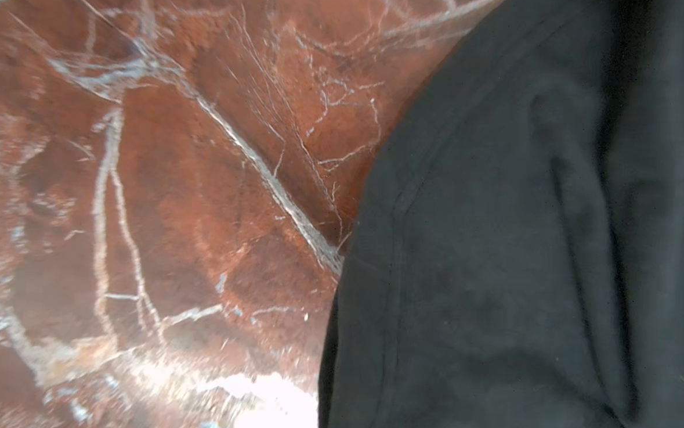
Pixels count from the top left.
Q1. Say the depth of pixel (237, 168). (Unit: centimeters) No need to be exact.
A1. 17 cm.

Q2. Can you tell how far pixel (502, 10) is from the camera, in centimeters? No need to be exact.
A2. 17 cm.

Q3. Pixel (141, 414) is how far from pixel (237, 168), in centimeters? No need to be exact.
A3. 11 cm.

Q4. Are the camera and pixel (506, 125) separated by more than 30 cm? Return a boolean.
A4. False

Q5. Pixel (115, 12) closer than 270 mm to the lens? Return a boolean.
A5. True

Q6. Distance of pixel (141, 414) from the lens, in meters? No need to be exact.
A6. 0.17 m.

